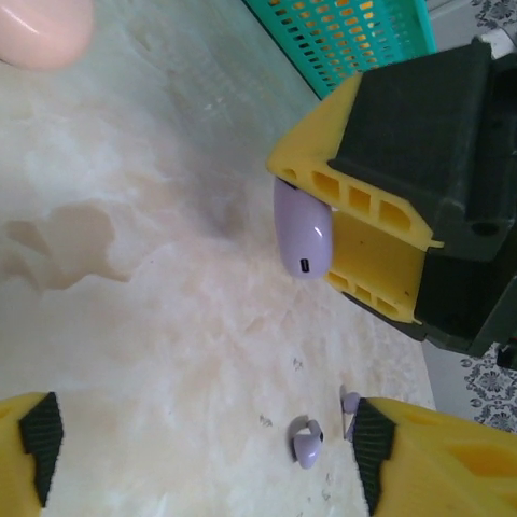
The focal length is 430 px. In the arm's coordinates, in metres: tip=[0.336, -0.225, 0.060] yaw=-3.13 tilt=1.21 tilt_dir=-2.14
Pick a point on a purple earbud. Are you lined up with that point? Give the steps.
Purple earbud: pixel (305, 444)
Where the gripper would land if it went straight down: (72, 425)
Gap right in the image: about 0.141 m
Gap up in the image: about 0.000 m
Image right, in the arm's axes = (cos(yaw), sin(yaw)) = (cos(-3.13), sin(-3.13)) = (-1.000, -0.012)
Image up, in the arm's axes = (-sin(yaw), cos(yaw)) = (0.012, -1.000)
Move = gap right * image right + gap up * image up = 0.141 * (-1.000, -0.012) + 0.000 * (0.012, -1.000) = (-0.141, -0.002) m
New position = tip + move = (0.336, -0.225) + (-0.141, -0.002) = (0.195, -0.227) m
Distance to move = sqrt((-0.141)^2 + (-0.002)^2) = 0.141 m
Lined up (within 0.02 m)? 0.141 >= 0.02, so no
